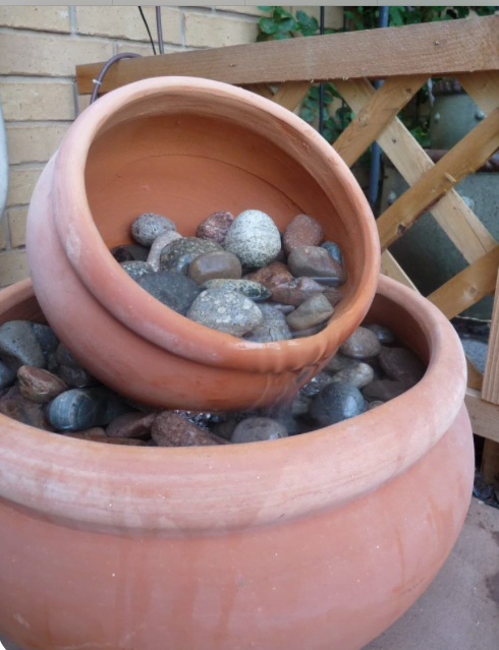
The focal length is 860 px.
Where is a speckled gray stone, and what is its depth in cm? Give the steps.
Location: (225, 311)
Edge pixels: (191, 305), (262, 319)
Size in pixels = √((262 - 191)² + (319 - 305)²) = 72 px
Actual size ≈ 6.7 cm
Depth = focal length · actual size / size in pixels = 860 · 6.7 / 72 = 80.0 cm
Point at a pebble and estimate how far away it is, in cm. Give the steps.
Location: (85, 409)
Edge pixels: (47, 414), (124, 403)
Size in pixels = √((124 - 47)² + (414 - 403)²) = 78 px
Actual size ≈ 7.6 cm
Depth = focal length · actual size / size in pixels = 860 · 7.6 / 78 = 83.8 cm
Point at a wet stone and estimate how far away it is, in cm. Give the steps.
Location: (180, 432)
Edge pixels: (153, 425), (226, 444)
Size in pixels = √((226 - 153)² + (444 - 425)²) = 75 px
Actual size ≈ 6.9 cm
Depth = focal length · actual size / size in pixels = 860 · 6.9 / 75 = 79.1 cm
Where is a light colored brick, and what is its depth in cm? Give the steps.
Location: (128, 22)
Edge pixels: (76, 19), (180, 25)
Size in pixels = √((180 - 76)² + (25 - 19)²) = 104 px
Actual size ≈ 18.8 cm
Depth = focal length · actual size / size in pixels = 860 · 18.8 / 104 = 155.5 cm
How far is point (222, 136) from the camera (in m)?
0.938
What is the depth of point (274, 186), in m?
0.982
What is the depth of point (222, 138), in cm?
94.1
